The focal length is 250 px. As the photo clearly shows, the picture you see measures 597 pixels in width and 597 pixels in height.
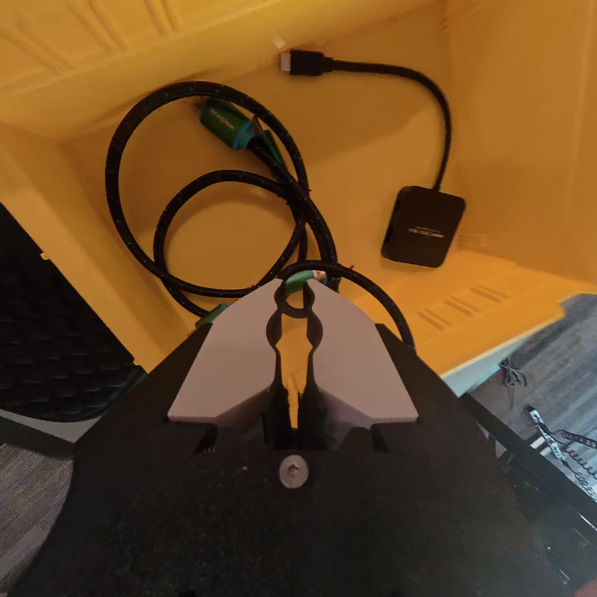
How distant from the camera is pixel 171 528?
1.68 inches

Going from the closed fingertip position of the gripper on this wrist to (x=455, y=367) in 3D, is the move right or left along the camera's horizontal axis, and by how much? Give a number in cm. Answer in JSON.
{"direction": "right", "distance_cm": 9.7}

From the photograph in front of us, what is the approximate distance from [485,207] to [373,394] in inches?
8.39

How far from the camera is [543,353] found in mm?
1502

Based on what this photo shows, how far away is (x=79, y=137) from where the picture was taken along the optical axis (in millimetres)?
148

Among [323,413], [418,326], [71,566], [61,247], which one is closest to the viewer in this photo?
[71,566]

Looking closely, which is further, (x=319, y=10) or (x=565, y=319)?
(x=565, y=319)

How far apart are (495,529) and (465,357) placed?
0.129 metres

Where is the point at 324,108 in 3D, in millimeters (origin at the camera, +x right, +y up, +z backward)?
(18, 131, -173)

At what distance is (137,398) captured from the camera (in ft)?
0.221

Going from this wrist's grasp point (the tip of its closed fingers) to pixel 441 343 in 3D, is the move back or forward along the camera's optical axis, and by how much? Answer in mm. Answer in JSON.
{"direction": "forward", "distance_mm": 24}

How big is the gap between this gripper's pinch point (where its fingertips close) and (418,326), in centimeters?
10.4

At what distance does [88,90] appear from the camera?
11.8 cm

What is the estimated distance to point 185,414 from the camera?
0.211 ft

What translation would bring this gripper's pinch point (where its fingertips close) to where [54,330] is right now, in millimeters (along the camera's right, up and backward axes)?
(-160, -30, -21)

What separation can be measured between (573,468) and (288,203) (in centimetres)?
310.1

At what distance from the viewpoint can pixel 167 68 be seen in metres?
0.125

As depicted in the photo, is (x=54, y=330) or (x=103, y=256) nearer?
(x=103, y=256)

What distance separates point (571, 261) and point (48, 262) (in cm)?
33.5

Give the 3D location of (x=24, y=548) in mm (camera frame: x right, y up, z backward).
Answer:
(-1209, -1105, -1106)

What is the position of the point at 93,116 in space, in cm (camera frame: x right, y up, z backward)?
(-11.2, 9.9, -13.7)

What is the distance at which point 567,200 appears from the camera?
6.09 inches

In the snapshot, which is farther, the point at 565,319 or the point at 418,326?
the point at 565,319

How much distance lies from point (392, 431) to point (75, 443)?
29.2cm

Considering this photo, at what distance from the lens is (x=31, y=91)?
0.346ft

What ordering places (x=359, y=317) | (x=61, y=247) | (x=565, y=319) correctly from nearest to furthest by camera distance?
1. (x=359, y=317)
2. (x=61, y=247)
3. (x=565, y=319)

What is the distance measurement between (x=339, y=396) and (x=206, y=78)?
185 mm
